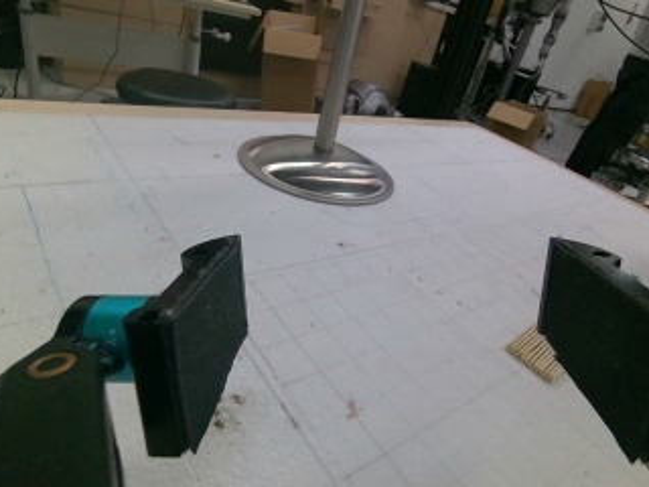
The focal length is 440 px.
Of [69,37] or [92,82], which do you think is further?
[92,82]

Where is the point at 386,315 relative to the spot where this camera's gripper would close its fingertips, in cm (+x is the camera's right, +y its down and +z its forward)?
(2.0, 3.4, 14.2)

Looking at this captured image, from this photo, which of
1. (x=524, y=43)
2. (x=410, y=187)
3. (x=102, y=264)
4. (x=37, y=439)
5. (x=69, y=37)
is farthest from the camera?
(x=524, y=43)

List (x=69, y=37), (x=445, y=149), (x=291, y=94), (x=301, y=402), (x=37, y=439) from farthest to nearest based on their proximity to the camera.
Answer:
(x=291, y=94), (x=69, y=37), (x=445, y=149), (x=301, y=402), (x=37, y=439)

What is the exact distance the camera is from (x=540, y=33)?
11.447 feet

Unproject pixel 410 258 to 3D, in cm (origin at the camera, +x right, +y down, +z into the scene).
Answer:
(6.3, 1.1, 31.7)

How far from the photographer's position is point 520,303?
0.976ft

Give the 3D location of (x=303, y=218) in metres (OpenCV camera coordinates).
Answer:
(-0.016, -0.019, 0.333)

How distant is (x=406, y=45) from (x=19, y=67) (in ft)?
7.977

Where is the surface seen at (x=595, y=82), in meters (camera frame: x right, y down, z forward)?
(3.142, -1.874, 4.894)

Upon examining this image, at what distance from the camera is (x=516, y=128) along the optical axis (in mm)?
2816

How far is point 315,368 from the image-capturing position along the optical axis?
21.0cm

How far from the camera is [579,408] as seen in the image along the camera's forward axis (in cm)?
22.2

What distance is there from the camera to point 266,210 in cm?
33.1

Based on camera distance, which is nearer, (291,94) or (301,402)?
(301,402)

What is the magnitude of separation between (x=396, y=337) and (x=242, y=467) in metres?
0.109

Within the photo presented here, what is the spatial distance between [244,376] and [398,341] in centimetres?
8.6

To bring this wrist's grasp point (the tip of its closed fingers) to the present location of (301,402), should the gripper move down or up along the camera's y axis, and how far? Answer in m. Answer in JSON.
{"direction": "down", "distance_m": 0.062}

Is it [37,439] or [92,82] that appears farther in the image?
[92,82]

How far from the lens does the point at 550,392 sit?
0.747 ft

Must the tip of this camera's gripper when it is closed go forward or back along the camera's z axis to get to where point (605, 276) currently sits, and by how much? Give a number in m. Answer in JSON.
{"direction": "back", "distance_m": 0.037}

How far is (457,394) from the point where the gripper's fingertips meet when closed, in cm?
13.0

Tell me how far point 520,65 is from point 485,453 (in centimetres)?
397.4

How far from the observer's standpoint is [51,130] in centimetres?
36.4

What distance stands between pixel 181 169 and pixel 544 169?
50.9cm

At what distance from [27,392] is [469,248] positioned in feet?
1.091

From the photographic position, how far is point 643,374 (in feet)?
0.215
